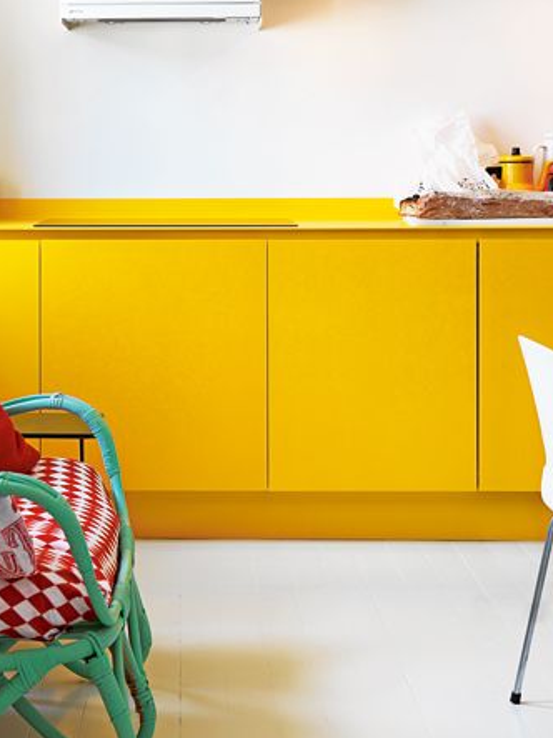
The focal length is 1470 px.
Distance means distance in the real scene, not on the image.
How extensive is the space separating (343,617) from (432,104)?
187 centimetres

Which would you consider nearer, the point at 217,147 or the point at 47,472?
the point at 47,472

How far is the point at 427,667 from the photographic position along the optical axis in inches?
136

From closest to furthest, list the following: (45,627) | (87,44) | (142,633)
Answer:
(45,627) < (142,633) < (87,44)

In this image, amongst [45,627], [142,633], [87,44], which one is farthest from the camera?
[87,44]

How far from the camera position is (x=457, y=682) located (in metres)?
3.35

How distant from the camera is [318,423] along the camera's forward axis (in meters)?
4.46

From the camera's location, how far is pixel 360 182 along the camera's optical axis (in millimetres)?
4907

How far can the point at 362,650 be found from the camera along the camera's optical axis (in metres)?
3.56

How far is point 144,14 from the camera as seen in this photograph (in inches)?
176

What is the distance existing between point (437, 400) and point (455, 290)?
330 millimetres

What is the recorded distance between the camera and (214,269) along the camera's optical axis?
4.37 m

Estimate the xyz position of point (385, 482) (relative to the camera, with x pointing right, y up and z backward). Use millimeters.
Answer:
(318, -327, -4489)

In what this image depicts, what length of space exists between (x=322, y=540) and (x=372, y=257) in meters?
0.86

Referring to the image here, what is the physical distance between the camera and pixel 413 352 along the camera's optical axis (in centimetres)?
445

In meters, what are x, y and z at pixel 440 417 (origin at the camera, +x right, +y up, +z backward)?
(0.48, -0.14, -4.48)

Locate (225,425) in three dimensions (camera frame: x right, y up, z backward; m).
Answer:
(-0.15, -0.16, -4.44)

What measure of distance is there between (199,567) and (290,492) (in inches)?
16.7

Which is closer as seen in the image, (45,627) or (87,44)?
(45,627)

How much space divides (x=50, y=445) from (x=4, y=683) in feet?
6.92

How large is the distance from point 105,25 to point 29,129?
43 centimetres

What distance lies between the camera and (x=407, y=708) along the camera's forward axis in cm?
319
